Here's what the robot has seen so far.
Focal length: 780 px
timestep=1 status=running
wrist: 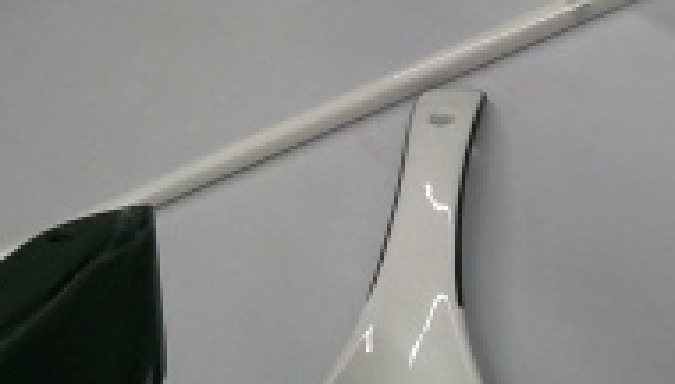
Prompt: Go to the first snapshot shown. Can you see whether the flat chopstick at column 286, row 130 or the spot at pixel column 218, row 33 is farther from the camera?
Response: The spot at pixel column 218, row 33.

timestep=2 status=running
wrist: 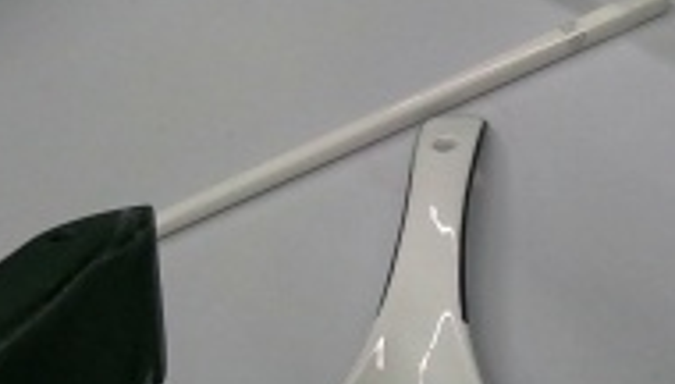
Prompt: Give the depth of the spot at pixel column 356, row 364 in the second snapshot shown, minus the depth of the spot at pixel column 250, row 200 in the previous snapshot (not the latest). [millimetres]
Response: -37 mm.

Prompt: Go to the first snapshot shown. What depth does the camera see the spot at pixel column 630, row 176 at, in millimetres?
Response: 167 mm.

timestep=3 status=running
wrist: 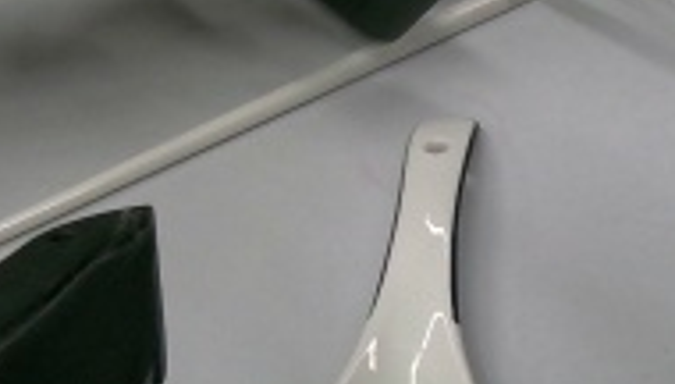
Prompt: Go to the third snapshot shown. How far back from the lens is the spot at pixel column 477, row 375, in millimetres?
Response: 158 mm.

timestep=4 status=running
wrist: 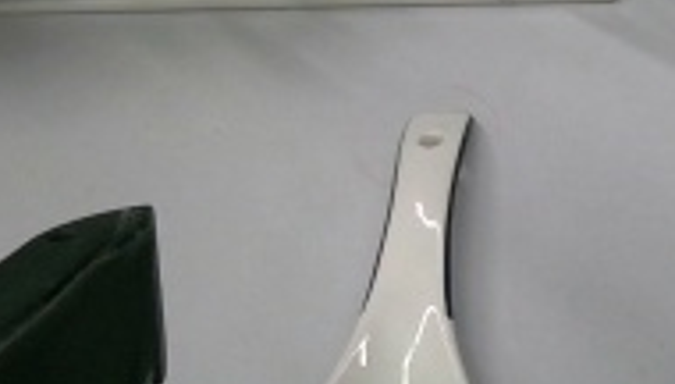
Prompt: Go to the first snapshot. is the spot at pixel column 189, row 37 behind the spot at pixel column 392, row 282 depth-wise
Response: Yep.

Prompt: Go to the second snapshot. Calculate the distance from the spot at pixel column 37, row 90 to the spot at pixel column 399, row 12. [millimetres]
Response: 119 mm.

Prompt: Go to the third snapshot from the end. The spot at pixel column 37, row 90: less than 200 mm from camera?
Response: Nope.

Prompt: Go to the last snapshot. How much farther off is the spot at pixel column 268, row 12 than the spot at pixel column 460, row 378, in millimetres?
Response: 114 mm.

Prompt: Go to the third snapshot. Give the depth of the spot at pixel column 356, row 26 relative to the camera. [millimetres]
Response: 210 mm.

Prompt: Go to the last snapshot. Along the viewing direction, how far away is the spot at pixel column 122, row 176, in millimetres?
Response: 223 mm.

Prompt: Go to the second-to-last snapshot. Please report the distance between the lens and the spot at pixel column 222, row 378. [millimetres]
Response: 174 mm.

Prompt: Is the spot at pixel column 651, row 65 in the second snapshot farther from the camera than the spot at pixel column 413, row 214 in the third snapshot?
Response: Yep.

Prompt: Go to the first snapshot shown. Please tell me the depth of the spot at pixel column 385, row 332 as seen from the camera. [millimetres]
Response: 144 mm.

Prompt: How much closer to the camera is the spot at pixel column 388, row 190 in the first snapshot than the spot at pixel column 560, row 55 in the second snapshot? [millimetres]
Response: 31 mm.

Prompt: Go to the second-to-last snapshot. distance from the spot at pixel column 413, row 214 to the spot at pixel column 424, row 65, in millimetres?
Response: 69 mm.

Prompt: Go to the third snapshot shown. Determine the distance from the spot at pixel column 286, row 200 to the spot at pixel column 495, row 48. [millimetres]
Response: 77 mm.

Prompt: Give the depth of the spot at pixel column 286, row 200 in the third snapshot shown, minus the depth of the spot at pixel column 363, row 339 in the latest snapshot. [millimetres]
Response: 50 mm.

